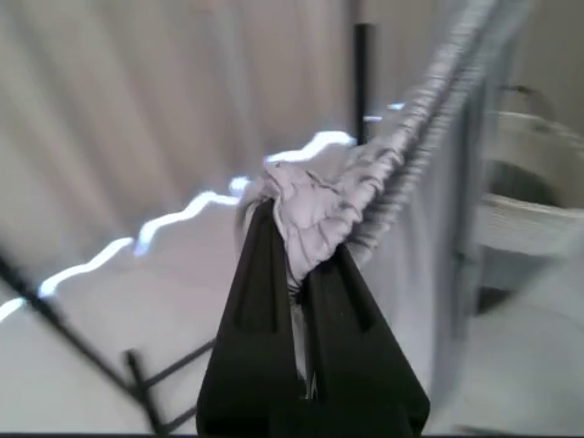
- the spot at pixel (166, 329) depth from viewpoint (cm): 118.5
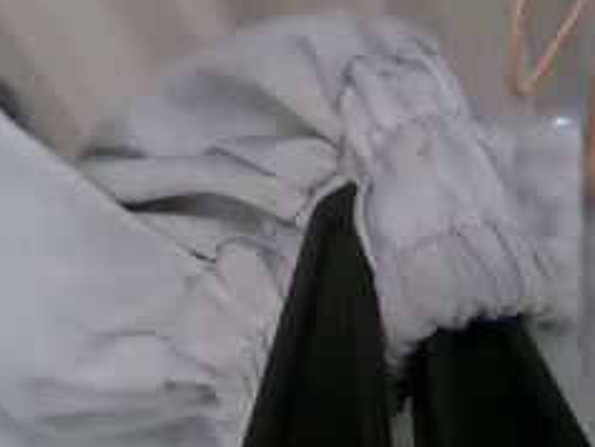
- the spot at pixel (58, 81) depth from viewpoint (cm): 130.0
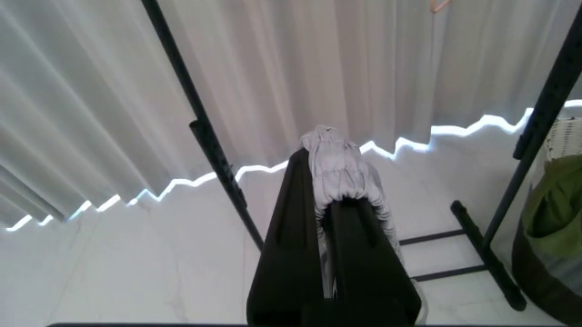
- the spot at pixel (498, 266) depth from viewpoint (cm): 95.1
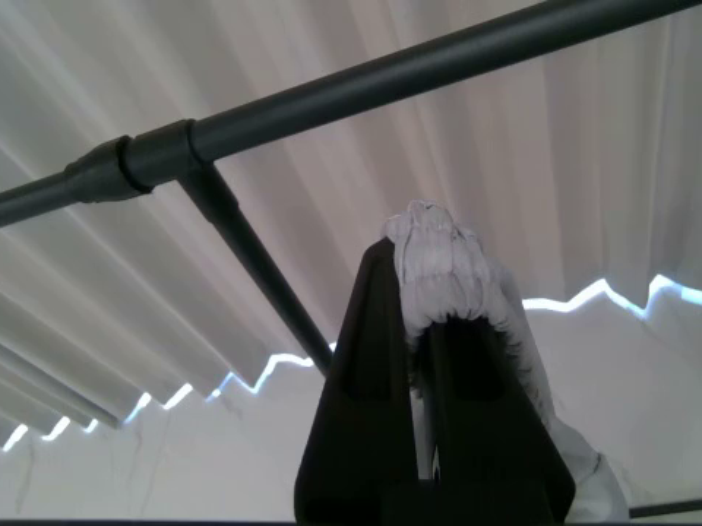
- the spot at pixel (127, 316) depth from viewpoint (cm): 134.7
